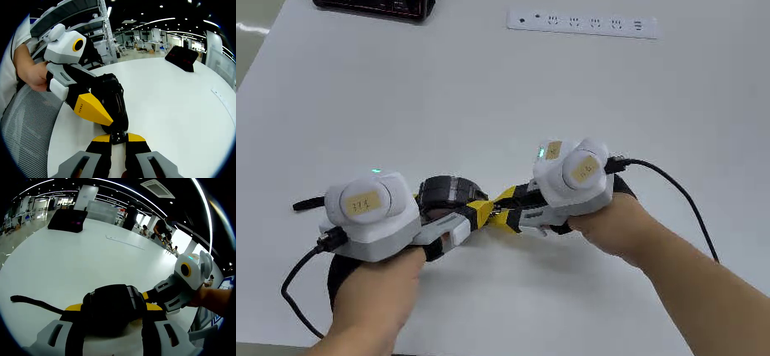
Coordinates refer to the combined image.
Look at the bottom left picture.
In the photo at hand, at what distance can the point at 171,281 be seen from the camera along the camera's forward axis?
14.4cm

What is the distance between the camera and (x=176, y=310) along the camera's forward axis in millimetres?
95

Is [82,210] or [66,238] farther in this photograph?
[82,210]

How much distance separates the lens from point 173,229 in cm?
443.7

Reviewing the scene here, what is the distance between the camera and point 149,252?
1.971ft

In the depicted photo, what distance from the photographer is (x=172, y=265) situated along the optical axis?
67.5cm

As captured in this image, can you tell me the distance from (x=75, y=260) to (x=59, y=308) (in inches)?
6.22

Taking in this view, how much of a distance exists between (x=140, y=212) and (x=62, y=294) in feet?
24.286

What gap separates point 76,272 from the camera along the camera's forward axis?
19.1 centimetres

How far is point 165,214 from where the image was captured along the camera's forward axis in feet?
11.341

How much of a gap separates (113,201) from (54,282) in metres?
7.370

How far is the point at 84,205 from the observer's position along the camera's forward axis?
2.772 metres

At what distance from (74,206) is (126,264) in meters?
4.349

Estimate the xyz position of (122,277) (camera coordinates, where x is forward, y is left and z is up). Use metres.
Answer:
(0.244, -0.020, -0.029)

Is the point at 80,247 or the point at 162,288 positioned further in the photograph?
the point at 80,247

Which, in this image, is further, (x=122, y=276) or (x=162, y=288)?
(x=122, y=276)

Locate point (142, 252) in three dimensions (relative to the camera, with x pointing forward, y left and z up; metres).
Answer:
(0.511, -0.187, 0.106)
